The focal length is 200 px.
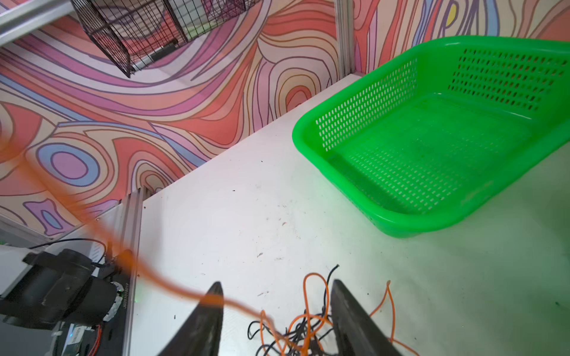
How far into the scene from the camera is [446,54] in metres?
0.38

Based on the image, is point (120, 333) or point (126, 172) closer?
point (120, 333)

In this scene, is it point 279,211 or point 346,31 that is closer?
point 279,211

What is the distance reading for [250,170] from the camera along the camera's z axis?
478mm

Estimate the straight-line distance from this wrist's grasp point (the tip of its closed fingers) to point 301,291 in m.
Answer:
0.21

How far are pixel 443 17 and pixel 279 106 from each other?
0.41 m

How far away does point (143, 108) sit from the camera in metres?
0.50

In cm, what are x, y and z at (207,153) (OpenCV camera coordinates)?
(-20.9, -6.9, 62.8)

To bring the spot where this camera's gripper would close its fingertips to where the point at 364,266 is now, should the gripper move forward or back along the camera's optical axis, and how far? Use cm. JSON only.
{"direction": "forward", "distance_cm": 17.5}

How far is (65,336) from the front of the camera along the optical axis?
34.9cm

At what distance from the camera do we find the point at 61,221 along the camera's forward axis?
54.9 cm

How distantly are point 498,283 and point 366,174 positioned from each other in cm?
19.6

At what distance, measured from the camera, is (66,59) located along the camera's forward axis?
39.7 cm

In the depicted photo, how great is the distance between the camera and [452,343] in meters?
0.20

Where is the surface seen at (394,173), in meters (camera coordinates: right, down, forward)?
(0.207, -0.006, 0.339)

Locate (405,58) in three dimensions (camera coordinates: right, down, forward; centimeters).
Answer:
(25.8, -21.7, 38.9)

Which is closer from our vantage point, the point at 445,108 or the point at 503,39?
the point at 503,39

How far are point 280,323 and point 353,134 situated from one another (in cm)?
34.4

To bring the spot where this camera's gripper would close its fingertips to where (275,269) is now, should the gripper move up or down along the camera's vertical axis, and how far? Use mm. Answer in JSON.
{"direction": "down", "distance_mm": 83}

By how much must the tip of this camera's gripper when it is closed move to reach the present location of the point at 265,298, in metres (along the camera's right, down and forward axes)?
(-0.011, 0.112, 0.191)

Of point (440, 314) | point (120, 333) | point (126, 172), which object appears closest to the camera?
point (440, 314)

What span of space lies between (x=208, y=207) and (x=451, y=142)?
1.566 ft

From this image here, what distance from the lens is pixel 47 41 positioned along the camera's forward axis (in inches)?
14.74

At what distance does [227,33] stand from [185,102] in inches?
7.66

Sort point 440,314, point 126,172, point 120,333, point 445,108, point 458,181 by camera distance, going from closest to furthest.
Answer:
1. point 440,314
2. point 458,181
3. point 120,333
4. point 445,108
5. point 126,172

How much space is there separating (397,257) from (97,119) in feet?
2.15

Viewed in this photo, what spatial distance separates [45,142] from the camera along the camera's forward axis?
450 mm
